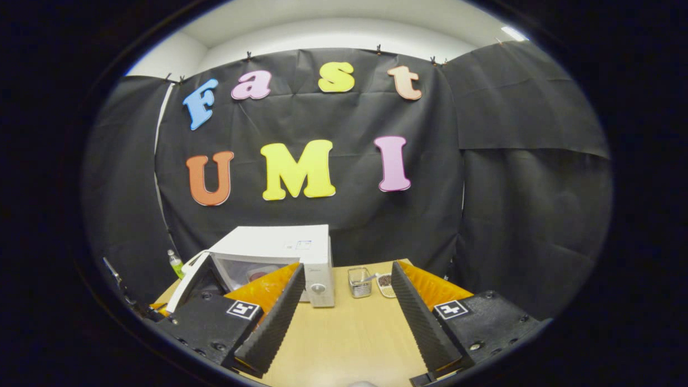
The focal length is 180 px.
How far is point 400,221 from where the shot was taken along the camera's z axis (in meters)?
0.876

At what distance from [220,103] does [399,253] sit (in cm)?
134.4

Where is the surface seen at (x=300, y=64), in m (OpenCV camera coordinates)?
(-0.230, -0.786, 0.689)

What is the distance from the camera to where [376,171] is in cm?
82.9

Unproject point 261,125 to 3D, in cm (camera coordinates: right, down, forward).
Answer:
(-39.9, -37.9, 73.8)

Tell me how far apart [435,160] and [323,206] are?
2.116 ft

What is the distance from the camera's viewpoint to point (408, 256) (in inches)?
35.98

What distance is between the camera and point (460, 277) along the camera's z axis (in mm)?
826

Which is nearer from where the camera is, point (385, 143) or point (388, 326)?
point (388, 326)

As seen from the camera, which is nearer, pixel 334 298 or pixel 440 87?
pixel 334 298

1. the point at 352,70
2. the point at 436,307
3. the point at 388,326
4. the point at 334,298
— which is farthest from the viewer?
the point at 352,70

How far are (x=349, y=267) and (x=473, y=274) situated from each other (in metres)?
0.740

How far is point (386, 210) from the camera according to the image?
2.827ft

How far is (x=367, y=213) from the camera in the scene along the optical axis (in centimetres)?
85.6

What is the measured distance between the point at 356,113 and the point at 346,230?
0.655 metres

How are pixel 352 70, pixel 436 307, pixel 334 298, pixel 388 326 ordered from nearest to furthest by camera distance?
pixel 436 307 → pixel 388 326 → pixel 334 298 → pixel 352 70

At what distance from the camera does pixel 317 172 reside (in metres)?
0.817

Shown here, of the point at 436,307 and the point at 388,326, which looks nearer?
the point at 436,307

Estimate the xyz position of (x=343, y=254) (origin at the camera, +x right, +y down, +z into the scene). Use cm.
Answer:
(-0.1, 36.2, 87.8)

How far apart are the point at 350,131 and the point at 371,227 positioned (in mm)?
545

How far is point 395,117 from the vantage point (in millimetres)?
803

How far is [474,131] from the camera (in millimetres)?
688

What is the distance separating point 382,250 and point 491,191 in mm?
679
